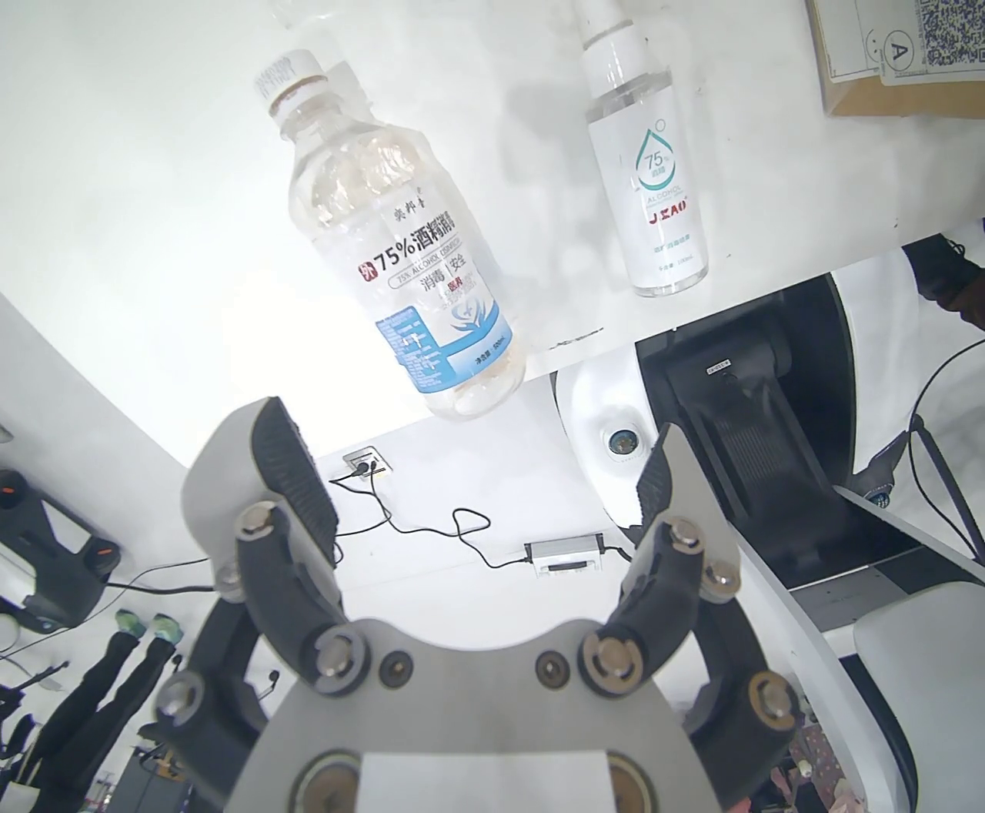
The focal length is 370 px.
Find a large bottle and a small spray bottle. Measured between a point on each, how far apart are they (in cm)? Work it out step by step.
Large bottle: at (400, 262), depth ≈ 16.1 cm
Small spray bottle: at (655, 178), depth ≈ 15.9 cm
Offset in the image plane ≈ 12.0 cm
Depth offset = 16.1 - 15.9 = 0.2 cm
Straight-line distance = sqrt(offset in the image plane^2 + depth offset^2) = sqrt(12.0^2 + 0.2^2) = 12.0 cm
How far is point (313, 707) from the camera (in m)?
0.05
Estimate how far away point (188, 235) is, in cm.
21.3
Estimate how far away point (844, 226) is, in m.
0.20
